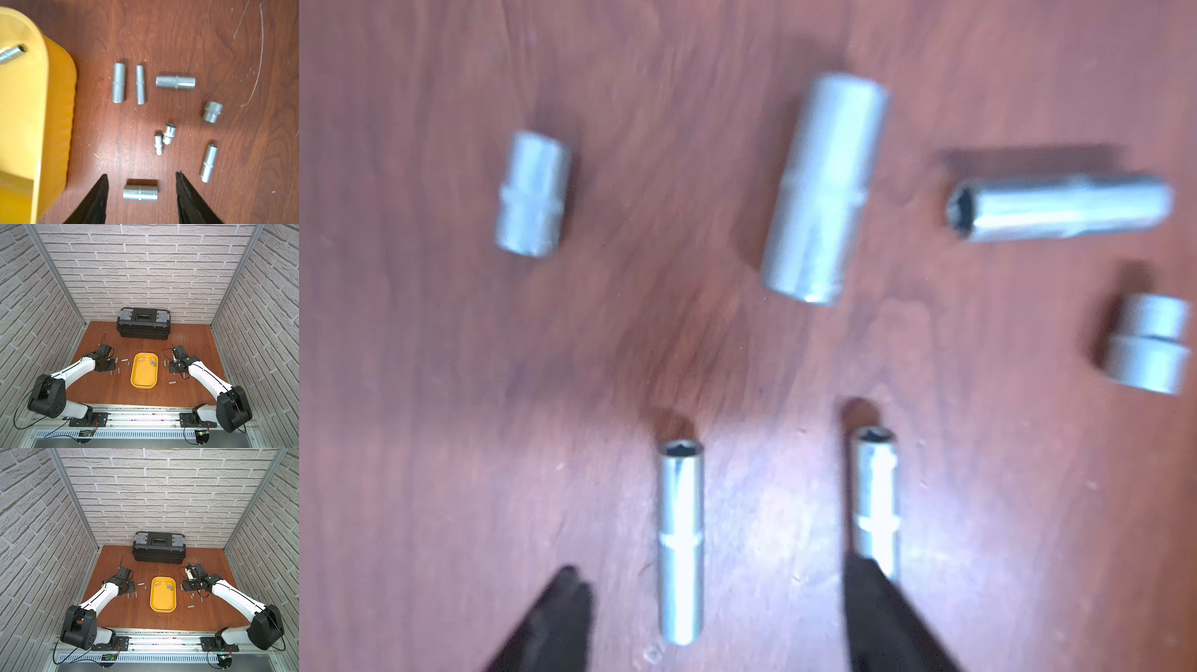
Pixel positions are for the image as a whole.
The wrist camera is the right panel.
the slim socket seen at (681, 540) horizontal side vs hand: left
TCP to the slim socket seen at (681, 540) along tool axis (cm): 2.8
